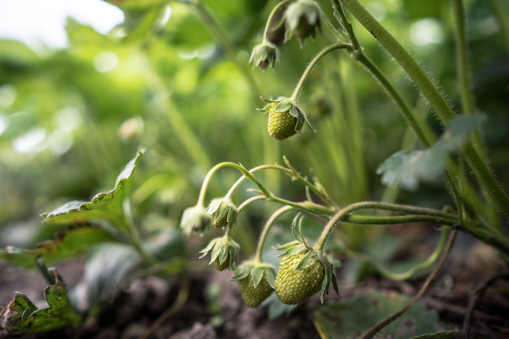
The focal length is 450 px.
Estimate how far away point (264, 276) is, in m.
0.170
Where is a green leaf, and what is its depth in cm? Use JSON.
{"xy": [426, 158], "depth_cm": 13.4}
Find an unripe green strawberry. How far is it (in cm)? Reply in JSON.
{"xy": [297, 280], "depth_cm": 15.2}
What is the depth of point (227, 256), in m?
0.164
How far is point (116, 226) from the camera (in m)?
0.228
